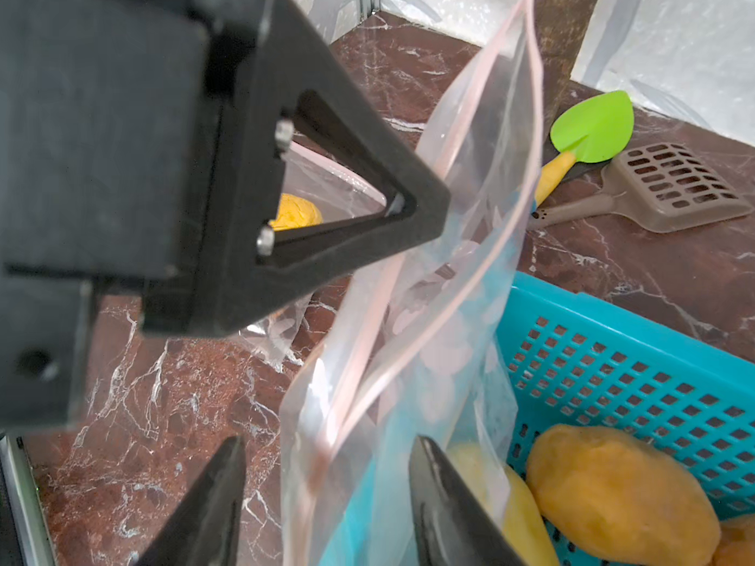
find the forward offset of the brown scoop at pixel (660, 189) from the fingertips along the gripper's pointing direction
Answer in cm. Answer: Still 27.3cm.
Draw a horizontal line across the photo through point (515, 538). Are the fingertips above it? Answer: Yes.
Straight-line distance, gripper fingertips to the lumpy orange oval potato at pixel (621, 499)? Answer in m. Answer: Something like 0.212m.
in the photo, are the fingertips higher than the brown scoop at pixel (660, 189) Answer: No.
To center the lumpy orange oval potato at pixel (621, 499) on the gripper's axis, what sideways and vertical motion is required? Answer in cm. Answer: It's 16.3cm to the right and 12.1cm down.
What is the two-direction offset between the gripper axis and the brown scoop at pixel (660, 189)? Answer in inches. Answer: You'd move 12.5in to the right and 1.0in down.
